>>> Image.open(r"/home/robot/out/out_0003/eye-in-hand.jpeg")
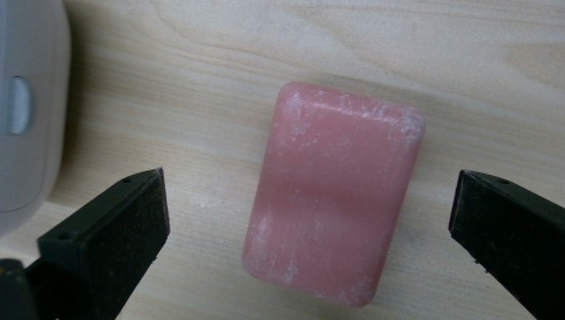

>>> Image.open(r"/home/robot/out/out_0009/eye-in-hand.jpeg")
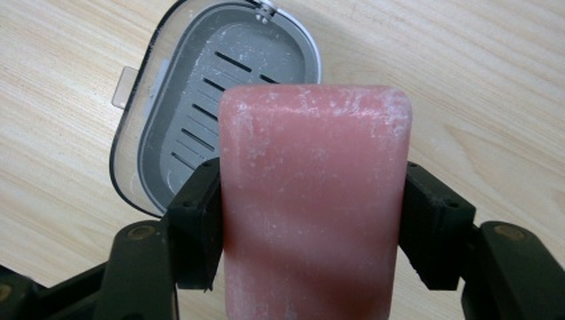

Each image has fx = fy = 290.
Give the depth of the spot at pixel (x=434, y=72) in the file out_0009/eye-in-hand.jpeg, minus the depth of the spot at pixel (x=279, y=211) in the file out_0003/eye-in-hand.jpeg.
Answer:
7.6cm.
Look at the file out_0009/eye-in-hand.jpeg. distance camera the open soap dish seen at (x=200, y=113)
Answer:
About 17.0cm.
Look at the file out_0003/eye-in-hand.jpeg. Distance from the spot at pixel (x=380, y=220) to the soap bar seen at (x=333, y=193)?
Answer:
About 1.8cm.
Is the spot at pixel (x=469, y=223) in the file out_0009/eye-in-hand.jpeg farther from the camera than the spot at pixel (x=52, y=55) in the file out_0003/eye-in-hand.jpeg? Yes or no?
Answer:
No.
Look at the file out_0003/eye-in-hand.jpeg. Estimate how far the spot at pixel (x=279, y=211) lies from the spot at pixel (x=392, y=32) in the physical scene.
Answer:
About 8.9cm.
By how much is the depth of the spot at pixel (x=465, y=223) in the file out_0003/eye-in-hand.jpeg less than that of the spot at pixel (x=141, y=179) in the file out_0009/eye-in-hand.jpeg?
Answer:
8.4cm.
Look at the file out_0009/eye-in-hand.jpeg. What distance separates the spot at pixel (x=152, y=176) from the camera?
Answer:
About 17.4cm.
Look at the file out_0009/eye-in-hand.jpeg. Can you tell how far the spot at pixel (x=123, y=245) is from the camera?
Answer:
About 6.3cm.
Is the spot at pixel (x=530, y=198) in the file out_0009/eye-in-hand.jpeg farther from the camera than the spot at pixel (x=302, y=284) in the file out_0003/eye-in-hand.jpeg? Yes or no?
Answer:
Yes.
